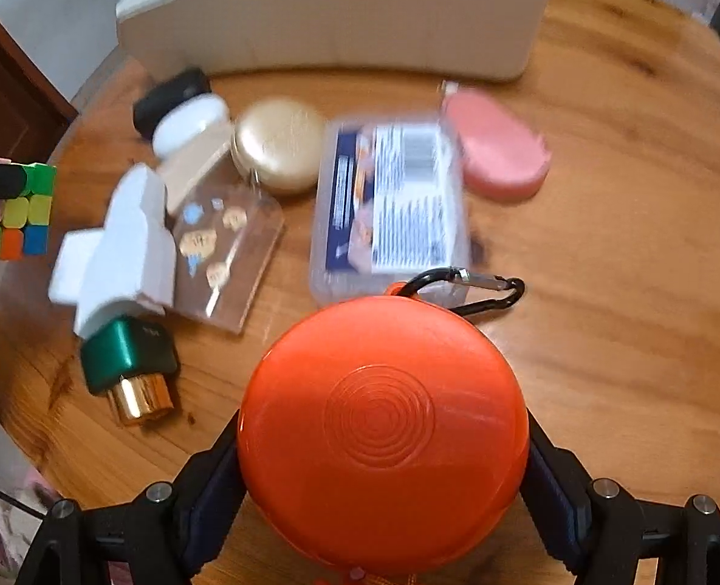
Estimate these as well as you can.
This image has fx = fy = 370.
Depth estimate for the spot at x=386, y=405, please. Answer in a sentence.
From the viewpoint of this photo, the spot at x=386, y=405 is 84 millimeters away.
Need depth of the orange case located at x=384, y=446 from the camera. Answer in a sentence.
The distance between the lens and the orange case located at x=384, y=446 is 80 millimeters.
How far from the orange case located at x=384, y=446 is the spot at x=262, y=567? Answer in a sentence.
The spot at x=262, y=567 and the orange case located at x=384, y=446 sit about 103 millimeters from each other.
